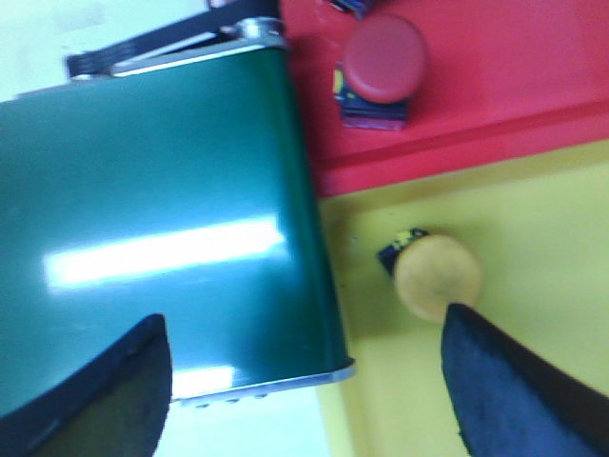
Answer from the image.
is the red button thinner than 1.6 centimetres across No.
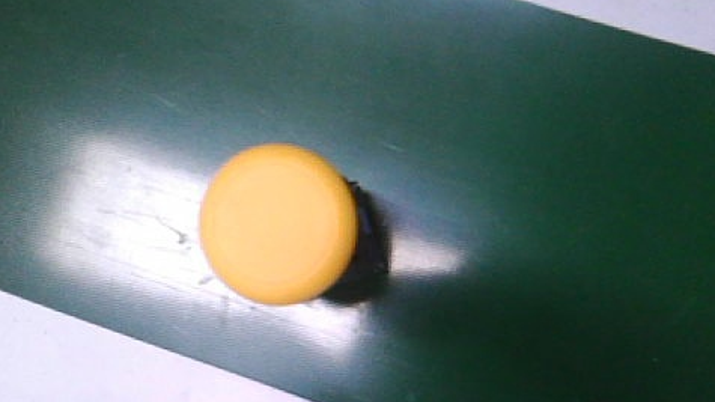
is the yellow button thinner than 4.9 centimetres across Yes.
